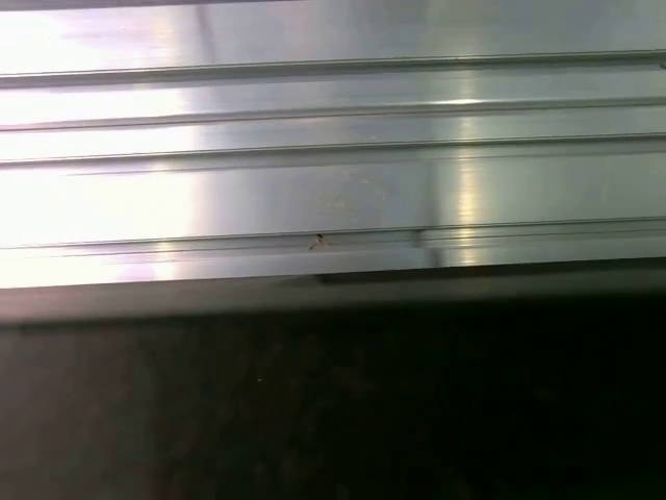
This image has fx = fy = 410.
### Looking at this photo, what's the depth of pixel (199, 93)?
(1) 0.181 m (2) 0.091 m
(1)

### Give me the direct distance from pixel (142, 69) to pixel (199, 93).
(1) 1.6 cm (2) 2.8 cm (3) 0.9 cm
(2)

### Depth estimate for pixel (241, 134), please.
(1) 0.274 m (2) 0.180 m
(2)

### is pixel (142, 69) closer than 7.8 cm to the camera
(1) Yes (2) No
(2)

